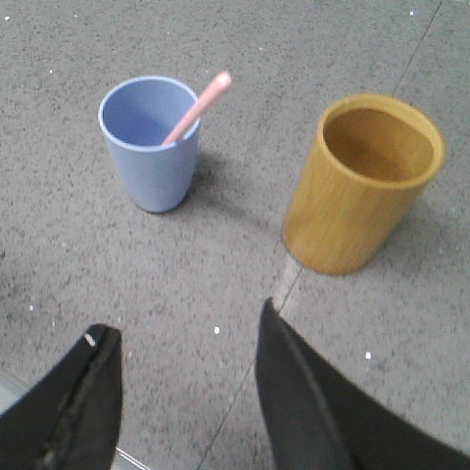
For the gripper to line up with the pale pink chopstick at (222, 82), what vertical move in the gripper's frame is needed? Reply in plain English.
The up/down move of the end effector in its own frame that lines it up with the pale pink chopstick at (222, 82) is 50 mm up.
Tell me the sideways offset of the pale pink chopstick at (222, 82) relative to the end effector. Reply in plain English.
With respect to the gripper tips, the lateral displacement of the pale pink chopstick at (222, 82) is 22 mm to the right.
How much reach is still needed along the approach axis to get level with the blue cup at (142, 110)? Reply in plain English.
The along-axis distance from the fingertips to the blue cup at (142, 110) works out to 317 mm.
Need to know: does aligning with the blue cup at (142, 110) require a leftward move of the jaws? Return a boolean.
true
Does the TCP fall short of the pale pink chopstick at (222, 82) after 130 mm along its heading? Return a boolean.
true
